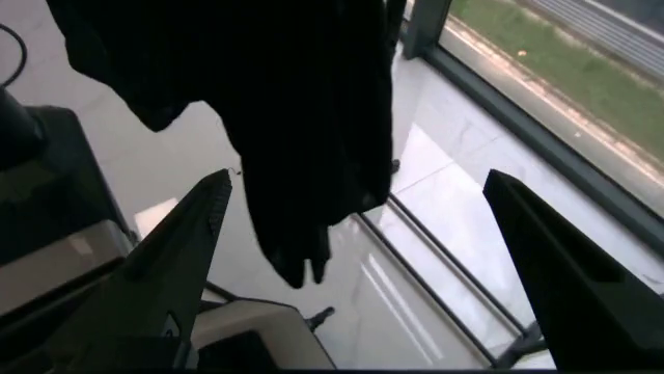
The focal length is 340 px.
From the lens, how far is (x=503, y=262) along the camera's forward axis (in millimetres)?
945

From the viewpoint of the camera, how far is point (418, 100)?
4.029 feet
